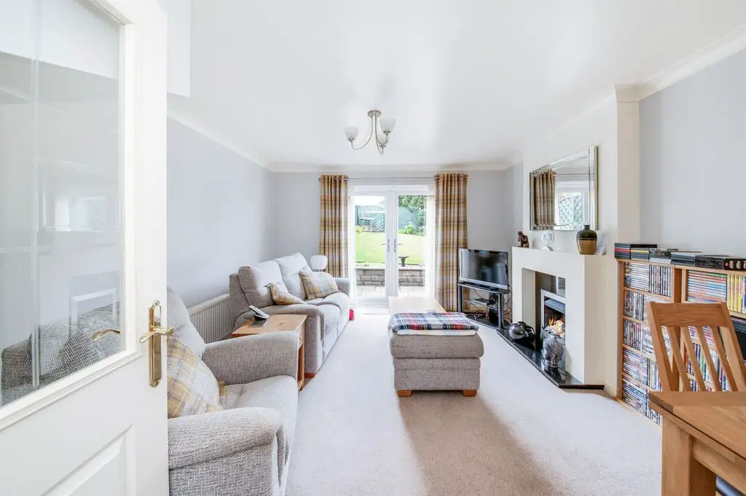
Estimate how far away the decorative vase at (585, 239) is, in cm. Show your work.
Edge pixels: (586, 224), (586, 255)
True size ≈ 26.1 cm
Apparent size = 255 − 224 = 31 px
Focal length ≈ 310 px
Depth = focal length × true size / apparent size = 310 × 26.1 / 31 = 261.0 cm
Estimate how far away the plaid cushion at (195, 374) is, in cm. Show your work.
Edge pixels: (172, 336), (174, 417)
True size ≈ 35.1 cm
Apparent size = √((174 − 172)² + (417 − 336)²) = 81 px
Depth = focal length × true size / apparent size = 310 × 35.1 / 81 = 134.3 cm
